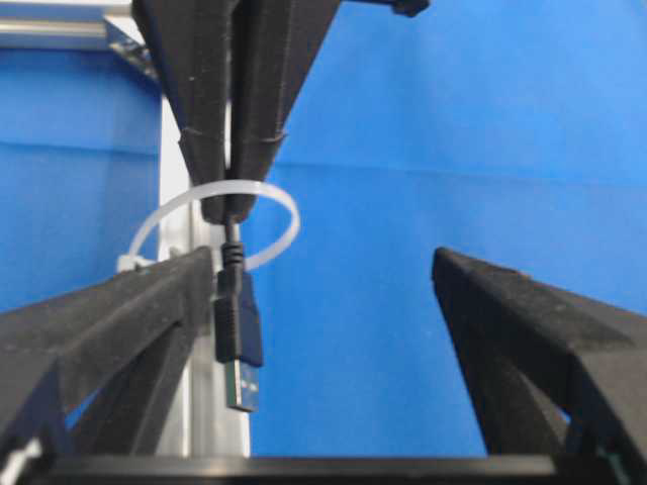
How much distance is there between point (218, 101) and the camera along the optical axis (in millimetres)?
179

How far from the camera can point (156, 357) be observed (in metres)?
0.13

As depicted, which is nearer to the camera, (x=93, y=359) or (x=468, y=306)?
(x=93, y=359)

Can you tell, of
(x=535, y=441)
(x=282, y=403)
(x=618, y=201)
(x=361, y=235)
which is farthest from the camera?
(x=618, y=201)

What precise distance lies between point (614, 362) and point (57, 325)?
0.07 metres

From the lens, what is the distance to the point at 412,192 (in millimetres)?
304

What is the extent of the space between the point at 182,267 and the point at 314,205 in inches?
6.23

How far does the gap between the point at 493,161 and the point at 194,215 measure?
0.16 m

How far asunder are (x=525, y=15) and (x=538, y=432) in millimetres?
357

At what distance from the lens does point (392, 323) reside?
10.21 inches

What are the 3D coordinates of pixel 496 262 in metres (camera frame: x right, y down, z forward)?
(0.082, 0.011, 0.286)

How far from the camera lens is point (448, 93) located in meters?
0.35

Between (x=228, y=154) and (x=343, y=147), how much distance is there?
5.05 inches

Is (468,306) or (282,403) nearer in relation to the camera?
(468,306)

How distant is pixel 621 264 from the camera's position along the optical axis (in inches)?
11.66

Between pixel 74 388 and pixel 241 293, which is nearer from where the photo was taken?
pixel 74 388

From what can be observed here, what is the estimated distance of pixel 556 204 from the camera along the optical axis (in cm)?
31.3

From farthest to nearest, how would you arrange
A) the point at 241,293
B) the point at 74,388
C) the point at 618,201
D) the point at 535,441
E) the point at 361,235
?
1. the point at 618,201
2. the point at 361,235
3. the point at 241,293
4. the point at 535,441
5. the point at 74,388

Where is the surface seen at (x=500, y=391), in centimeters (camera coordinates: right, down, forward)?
(3.6, 2.9, 12.3)

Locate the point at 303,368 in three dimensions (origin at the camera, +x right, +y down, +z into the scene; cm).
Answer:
(-0.3, 4.9, 24.2)

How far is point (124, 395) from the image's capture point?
4.82 inches

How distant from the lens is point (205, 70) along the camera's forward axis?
6.83 inches

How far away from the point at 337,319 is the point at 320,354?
0.02 metres
